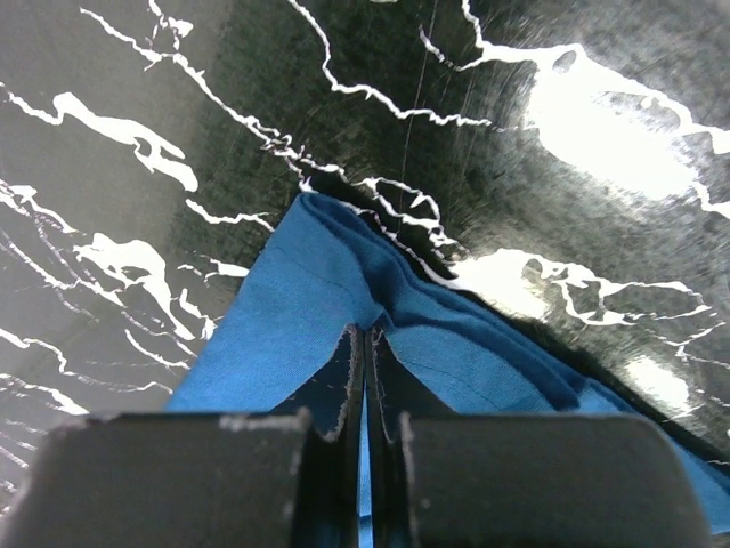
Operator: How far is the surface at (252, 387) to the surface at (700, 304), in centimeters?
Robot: ~16 cm
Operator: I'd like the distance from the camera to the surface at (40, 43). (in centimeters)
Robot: ~14 cm
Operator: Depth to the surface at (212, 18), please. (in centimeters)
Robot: ~12 cm
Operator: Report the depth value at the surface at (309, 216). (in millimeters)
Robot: ~144 mm
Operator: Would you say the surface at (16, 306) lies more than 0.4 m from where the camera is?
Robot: nope
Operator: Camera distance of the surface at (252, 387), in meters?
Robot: ~0.19 m
